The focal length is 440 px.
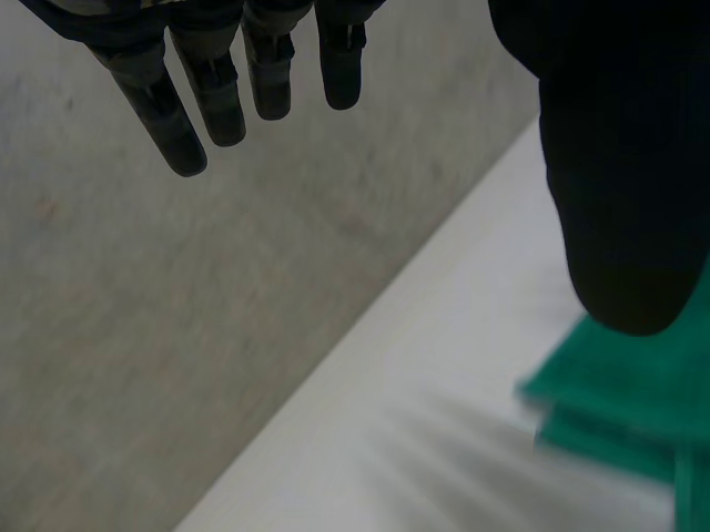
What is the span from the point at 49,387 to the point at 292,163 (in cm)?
43.8

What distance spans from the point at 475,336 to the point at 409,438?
0.423ft

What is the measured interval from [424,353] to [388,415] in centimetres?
8.4

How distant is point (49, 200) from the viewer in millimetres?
547

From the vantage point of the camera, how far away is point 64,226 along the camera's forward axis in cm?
55.2

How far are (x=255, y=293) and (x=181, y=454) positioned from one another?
241 mm

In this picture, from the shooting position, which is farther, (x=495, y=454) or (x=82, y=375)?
(x=82, y=375)

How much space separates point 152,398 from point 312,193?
1.197 feet

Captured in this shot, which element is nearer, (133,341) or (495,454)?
(495,454)

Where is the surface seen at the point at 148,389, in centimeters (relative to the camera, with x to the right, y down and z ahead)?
(-27.8, 16.0, 57.8)

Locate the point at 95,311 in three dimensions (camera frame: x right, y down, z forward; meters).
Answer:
(-0.337, 0.055, 0.561)

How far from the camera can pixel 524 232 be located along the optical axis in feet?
1.808

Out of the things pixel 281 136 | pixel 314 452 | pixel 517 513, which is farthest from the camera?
pixel 281 136

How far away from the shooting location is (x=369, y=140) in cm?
69.9

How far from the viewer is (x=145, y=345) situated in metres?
0.580

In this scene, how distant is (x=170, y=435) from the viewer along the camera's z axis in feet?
1.920

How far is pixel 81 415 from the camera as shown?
0.552 meters

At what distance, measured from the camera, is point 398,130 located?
2.356 feet

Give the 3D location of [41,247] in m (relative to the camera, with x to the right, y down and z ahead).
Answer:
(-0.395, -0.028, 0.543)

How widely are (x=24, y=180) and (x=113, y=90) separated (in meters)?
0.161

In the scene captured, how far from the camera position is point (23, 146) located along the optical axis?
539 mm

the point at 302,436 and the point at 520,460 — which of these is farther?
the point at 302,436

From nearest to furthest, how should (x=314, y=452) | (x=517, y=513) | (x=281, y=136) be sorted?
(x=517, y=513), (x=314, y=452), (x=281, y=136)
